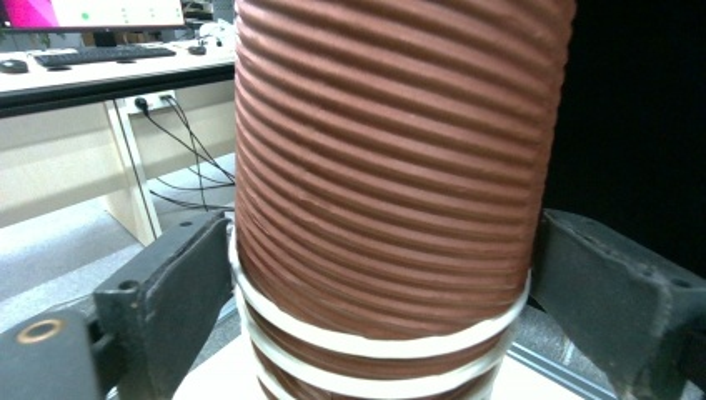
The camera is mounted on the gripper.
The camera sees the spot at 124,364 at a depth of 6.3cm.
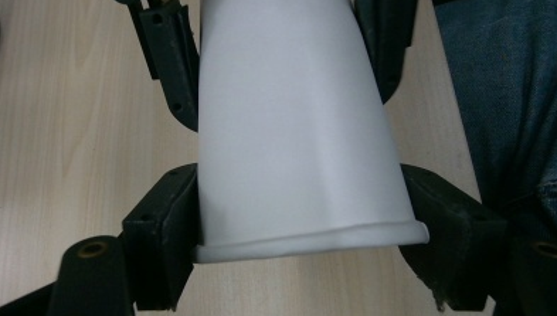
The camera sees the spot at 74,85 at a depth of 22.9cm.
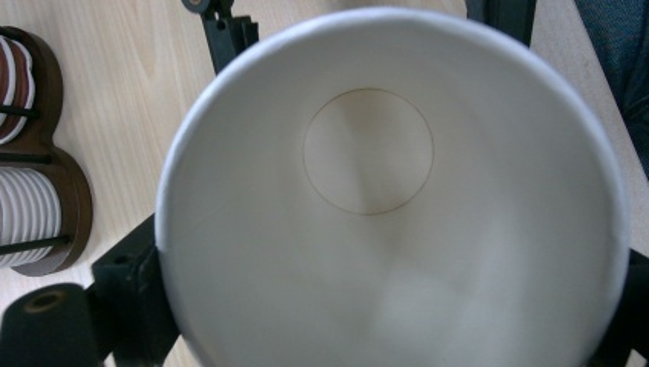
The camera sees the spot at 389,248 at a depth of 16.4cm.
